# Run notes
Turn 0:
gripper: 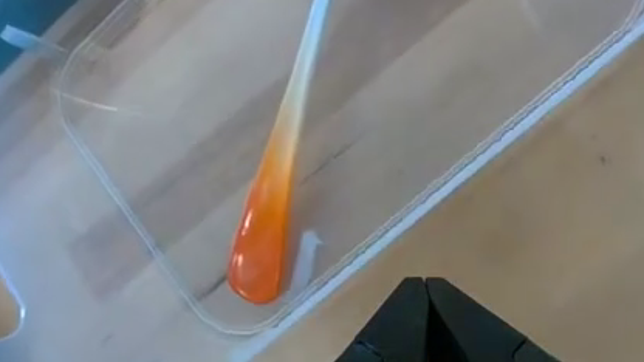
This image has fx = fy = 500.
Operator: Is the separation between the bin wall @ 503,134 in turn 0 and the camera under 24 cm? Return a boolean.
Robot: True
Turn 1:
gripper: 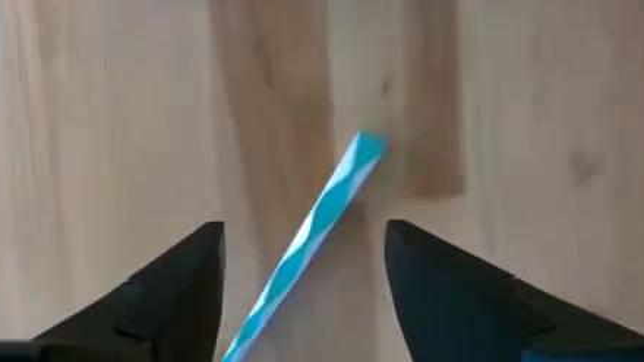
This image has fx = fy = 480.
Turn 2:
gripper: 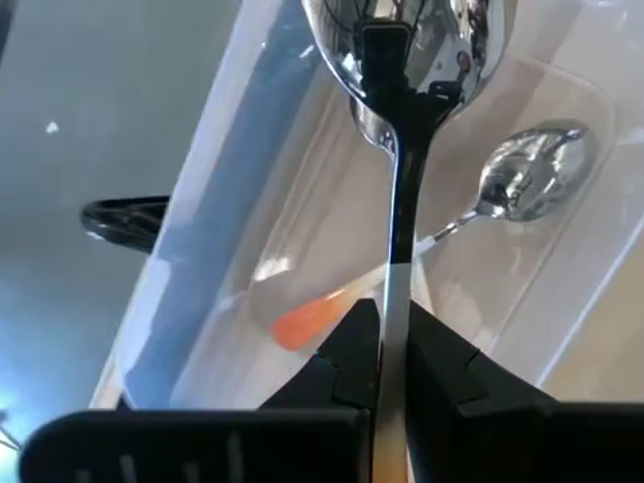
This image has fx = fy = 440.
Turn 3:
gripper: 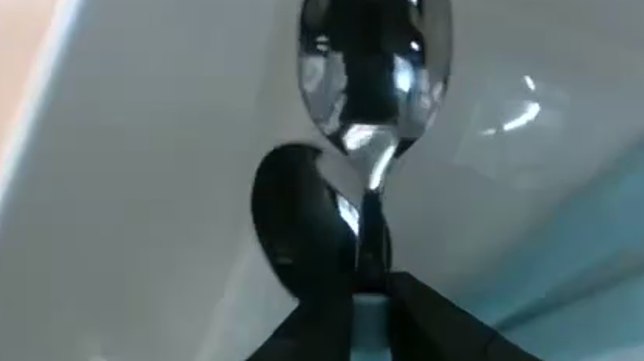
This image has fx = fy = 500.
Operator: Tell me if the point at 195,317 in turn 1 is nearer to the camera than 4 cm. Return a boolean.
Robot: False
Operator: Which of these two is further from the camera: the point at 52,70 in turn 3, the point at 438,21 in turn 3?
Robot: The point at 52,70 in turn 3
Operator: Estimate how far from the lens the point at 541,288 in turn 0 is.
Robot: 13.7 cm
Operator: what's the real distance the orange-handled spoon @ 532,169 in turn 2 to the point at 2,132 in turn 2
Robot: 169.3 cm
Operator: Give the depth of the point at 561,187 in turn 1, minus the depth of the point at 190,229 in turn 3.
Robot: 2.9 cm
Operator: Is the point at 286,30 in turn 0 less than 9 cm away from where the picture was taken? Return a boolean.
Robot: False
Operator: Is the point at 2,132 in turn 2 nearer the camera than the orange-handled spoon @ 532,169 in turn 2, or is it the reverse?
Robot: The orange-handled spoon @ 532,169 in turn 2
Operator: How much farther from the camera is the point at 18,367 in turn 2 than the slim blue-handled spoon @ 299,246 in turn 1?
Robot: 137.4 cm
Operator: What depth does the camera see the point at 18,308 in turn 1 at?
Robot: 18.5 cm
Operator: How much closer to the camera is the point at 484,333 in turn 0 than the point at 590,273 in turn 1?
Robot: 9.6 cm
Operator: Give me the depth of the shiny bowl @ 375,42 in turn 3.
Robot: 9.9 cm
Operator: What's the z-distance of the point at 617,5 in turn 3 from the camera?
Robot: 11.5 cm
